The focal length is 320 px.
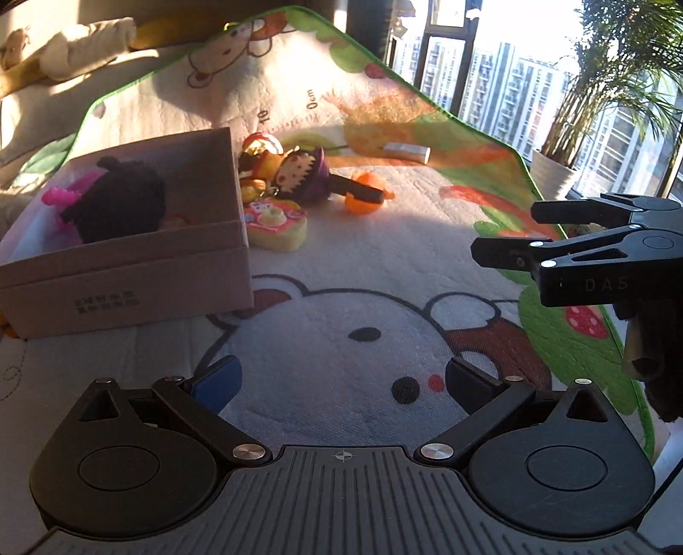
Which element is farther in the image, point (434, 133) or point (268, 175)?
point (434, 133)

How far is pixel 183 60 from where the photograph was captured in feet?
1.767

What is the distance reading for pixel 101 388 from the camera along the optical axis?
0.076m

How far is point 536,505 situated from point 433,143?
0.624m

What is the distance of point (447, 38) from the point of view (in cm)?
231.0

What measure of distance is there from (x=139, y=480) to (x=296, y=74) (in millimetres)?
685

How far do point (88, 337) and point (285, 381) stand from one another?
5.60 inches

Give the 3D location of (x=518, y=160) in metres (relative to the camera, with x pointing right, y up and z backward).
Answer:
(0.339, 0.231, -0.515)

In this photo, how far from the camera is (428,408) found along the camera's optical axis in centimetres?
16.9

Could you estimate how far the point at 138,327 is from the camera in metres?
0.180

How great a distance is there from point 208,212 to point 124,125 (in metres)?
0.579

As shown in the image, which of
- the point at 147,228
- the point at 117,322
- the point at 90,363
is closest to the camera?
the point at 90,363

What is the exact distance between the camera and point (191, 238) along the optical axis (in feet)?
0.513

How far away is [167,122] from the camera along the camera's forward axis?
0.564 metres

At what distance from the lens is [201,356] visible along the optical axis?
174 mm

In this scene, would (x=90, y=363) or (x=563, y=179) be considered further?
(x=563, y=179)

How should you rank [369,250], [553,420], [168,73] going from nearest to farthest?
[553,420] → [369,250] → [168,73]

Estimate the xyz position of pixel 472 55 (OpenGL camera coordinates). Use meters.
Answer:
(1.141, 1.980, -2.107)

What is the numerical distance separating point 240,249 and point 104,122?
733 mm

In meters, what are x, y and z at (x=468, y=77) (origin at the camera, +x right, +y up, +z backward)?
(1.138, 1.834, -2.284)

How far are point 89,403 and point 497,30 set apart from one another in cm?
310.4

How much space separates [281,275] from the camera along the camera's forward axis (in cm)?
24.0

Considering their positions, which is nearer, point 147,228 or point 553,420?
point 553,420
